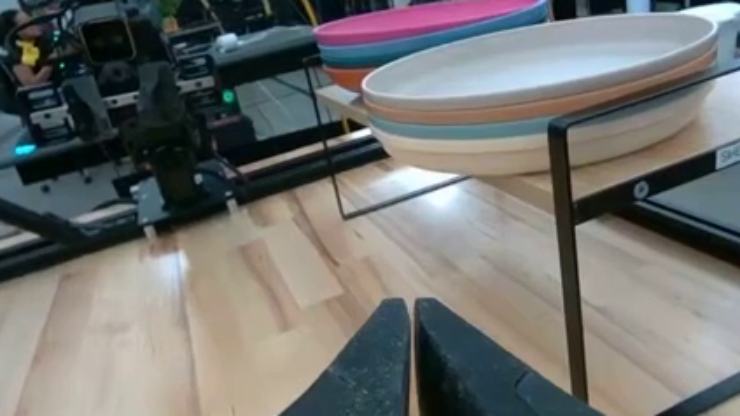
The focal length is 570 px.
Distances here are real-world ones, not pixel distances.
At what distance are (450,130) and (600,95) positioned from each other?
6.4 centimetres

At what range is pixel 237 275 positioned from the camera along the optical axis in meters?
0.560

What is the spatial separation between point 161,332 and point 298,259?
0.480 ft

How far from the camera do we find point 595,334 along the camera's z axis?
0.373 m

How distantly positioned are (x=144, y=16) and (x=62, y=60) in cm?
9.1

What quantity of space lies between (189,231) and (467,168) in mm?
513

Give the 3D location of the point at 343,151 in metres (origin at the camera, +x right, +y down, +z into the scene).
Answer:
(-0.039, -0.083, 0.838)

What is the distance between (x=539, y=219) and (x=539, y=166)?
0.302m

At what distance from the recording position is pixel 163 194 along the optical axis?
0.732m

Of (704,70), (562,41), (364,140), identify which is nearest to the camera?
(704,70)

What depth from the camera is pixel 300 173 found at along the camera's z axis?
2.542 ft

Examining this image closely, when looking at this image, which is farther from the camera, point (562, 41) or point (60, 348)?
point (60, 348)

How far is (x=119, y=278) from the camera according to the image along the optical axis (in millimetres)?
615

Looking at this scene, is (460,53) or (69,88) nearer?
(460,53)

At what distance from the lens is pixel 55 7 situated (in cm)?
56.0

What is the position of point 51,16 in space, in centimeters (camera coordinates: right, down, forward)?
(-31.6, -19.0, 55.9)

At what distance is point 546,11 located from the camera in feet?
1.452

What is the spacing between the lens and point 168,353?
17.85 inches

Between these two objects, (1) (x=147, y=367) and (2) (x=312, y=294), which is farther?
(2) (x=312, y=294)

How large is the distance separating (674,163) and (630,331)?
6.56 inches

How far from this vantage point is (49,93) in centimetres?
53.6

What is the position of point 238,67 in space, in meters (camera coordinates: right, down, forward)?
(-0.260, -0.279, 1.126)

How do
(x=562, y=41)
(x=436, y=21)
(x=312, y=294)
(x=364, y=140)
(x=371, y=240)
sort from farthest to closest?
1. (x=364, y=140)
2. (x=371, y=240)
3. (x=312, y=294)
4. (x=436, y=21)
5. (x=562, y=41)
